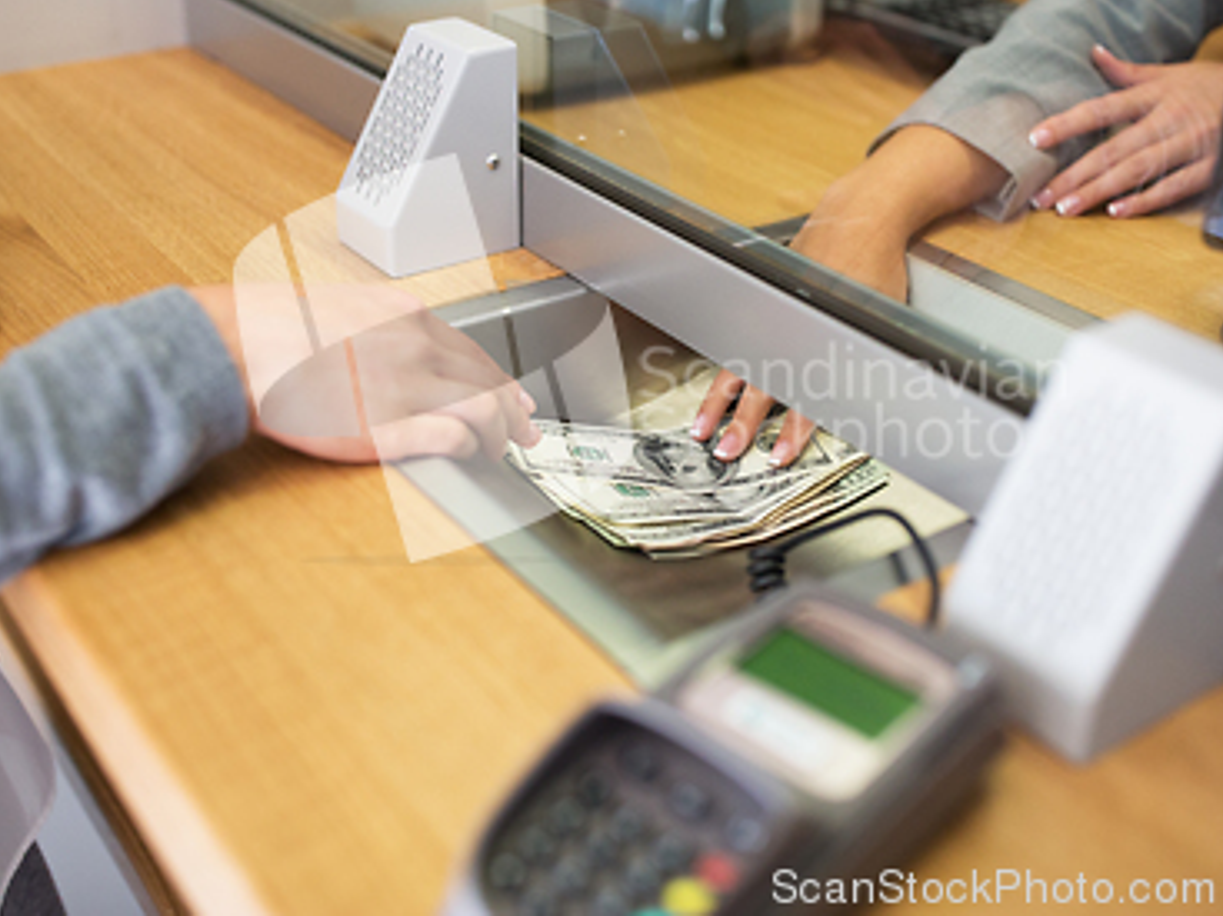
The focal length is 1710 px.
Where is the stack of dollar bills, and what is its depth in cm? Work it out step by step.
Location: (691, 484)
Opposite edges: (511, 461), (874, 491)
Size in the image = √((874 - 511)² + (491 - 461)²) = 364 px
Real size ≈ 15.4 cm
Distance from the camera = focal length × real size / size in the image = 1710 × 15.4 / 364 = 72.3 cm
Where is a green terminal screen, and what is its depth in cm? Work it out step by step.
Location: (828, 684)
Opposite edges: (754, 651), (904, 714)
Size in the image = √((904 - 754)² + (714 - 651)²) = 163 px
Real size ≈ 4.8 cm
Distance from the camera = focal length × real size / size in the image = 1710 × 4.8 / 163 = 50.4 cm
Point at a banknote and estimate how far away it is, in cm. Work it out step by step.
Location: (668, 458)
Opposite edges: (511, 451), (851, 458)
Size in the image = √((851 - 511)² + (458 - 451)²) = 340 px
Real size ≈ 14.9 cm
Distance from the camera = focal length × real size / size in the image = 1710 × 14.9 / 340 = 74.9 cm
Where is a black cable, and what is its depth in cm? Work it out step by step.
Location: (778, 551)
Opposite edges: (751, 557), (931, 554)
Size in the image = √((931 - 751)² + (557 - 554)²) = 180 px
Real size ≈ 7.0 cm
Distance from the camera = focal length × real size / size in the image = 1710 × 7.0 / 180 = 66.5 cm
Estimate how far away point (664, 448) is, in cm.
75.8
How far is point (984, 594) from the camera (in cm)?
53.4
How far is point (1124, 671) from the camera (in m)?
0.51
